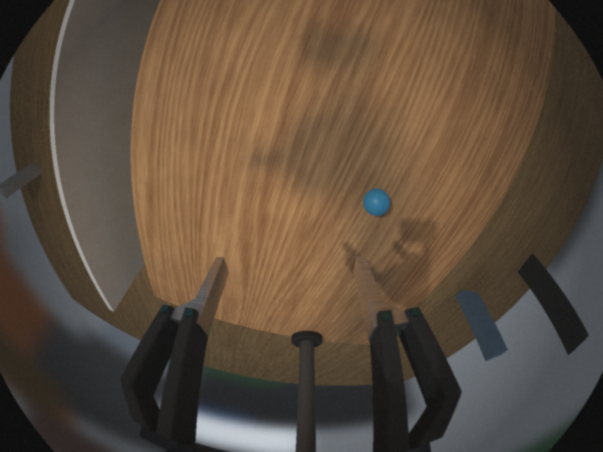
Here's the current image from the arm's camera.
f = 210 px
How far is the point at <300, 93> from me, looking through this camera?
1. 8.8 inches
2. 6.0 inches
1. 8.8 inches

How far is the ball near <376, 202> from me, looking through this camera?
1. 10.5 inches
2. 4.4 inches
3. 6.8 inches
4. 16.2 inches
1. 10.5 inches

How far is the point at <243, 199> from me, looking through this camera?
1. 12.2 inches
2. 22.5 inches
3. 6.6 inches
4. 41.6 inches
1. 12.2 inches

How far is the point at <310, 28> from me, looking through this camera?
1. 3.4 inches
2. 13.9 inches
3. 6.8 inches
3. 6.8 inches

